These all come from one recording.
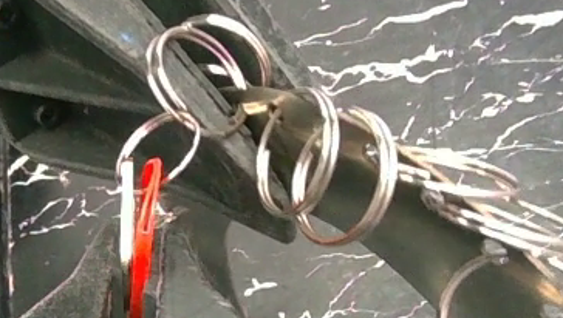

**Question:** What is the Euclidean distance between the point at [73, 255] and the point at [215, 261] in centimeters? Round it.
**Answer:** 8

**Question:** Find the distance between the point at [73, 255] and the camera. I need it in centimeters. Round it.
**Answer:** 36

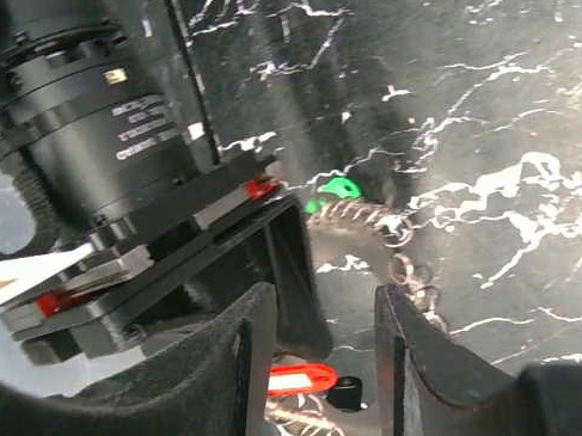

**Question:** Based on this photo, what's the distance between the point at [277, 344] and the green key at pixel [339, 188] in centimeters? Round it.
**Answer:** 15

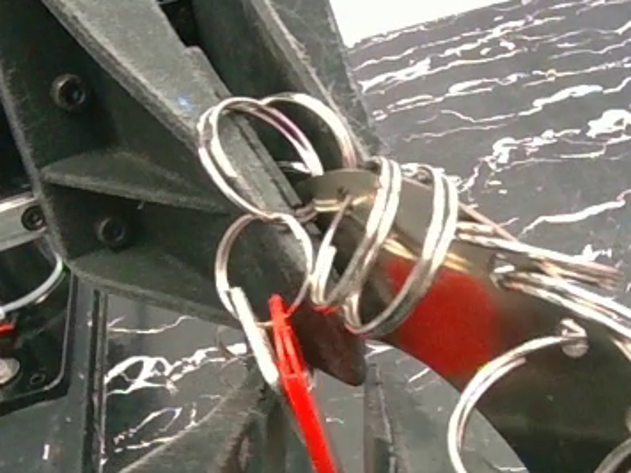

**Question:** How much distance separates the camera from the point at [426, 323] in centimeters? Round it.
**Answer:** 10

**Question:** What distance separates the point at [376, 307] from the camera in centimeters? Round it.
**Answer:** 10

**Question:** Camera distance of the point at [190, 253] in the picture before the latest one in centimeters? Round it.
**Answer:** 17

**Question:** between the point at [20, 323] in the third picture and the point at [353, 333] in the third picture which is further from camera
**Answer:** point at [20, 323] in the third picture

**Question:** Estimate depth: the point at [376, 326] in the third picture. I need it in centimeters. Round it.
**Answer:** 10

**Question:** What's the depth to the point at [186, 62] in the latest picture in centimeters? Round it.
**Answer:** 13

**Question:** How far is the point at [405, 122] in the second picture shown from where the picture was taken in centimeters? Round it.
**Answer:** 32

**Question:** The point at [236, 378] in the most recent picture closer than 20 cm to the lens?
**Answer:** Nope

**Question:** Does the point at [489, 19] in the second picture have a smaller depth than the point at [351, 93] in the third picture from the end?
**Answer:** Yep

